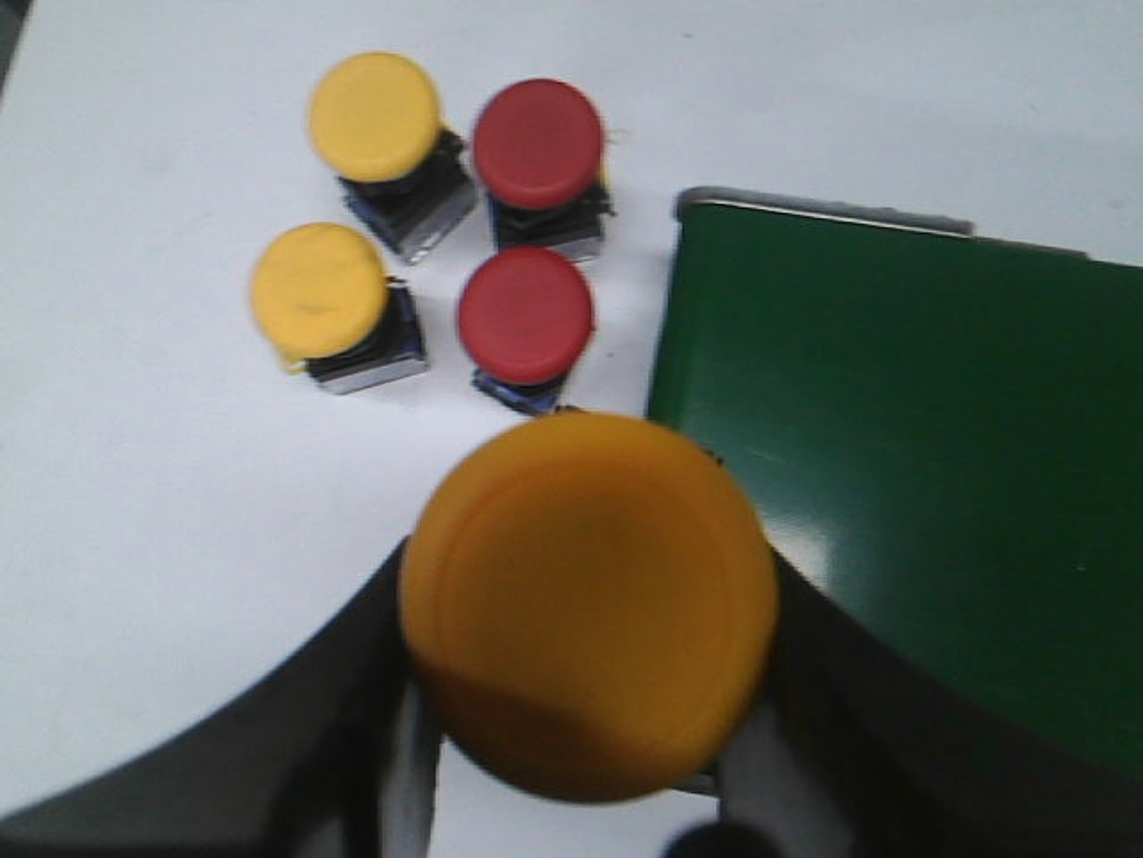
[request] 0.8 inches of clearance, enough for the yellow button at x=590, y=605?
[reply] no
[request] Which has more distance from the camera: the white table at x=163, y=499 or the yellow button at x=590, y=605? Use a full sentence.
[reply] Between the yellow button at x=590, y=605 and the white table at x=163, y=499, the one lying at greater depth is the white table.
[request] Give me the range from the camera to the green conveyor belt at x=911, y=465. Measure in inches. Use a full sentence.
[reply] The green conveyor belt at x=911, y=465 has a depth from the camera of 9.2 inches.
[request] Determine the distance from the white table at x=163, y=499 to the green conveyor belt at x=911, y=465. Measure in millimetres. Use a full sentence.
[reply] The distance of the white table at x=163, y=499 from the green conveyor belt at x=911, y=465 is about 244 millimetres.
